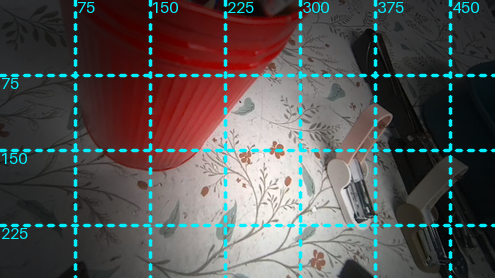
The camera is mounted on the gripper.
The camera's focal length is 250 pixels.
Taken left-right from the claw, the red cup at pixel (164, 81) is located 1.6 cm left.
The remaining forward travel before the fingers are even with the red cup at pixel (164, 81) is 2.6 cm.
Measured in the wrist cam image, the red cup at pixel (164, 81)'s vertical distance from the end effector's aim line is 6.2 cm up.
